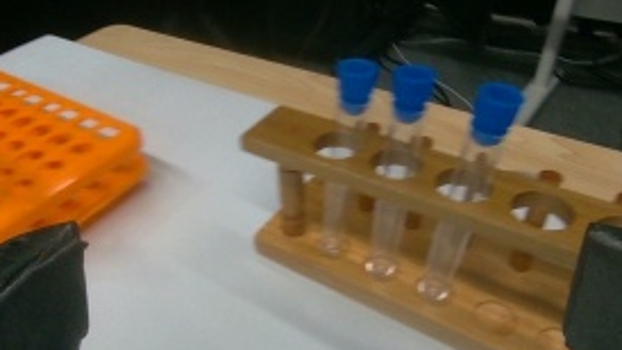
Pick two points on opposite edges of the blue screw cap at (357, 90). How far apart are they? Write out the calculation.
Actual size ≈ 2.1 cm
Edge pixels: (357, 60), (357, 112)
Apparent size = 112 - 60 = 52 px
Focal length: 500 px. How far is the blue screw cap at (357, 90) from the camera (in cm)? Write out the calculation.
Depth = focal length × actual size / apparent size = 500 × 2.1 / 52 = 20.2 cm
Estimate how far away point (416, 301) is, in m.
0.25
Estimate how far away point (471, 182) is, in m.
0.20
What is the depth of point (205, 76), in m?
0.52
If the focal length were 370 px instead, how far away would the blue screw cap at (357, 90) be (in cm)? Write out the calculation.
Depth = focal length × actual size / apparent size = 370 × 2.1 / 52 = 14.9 cm
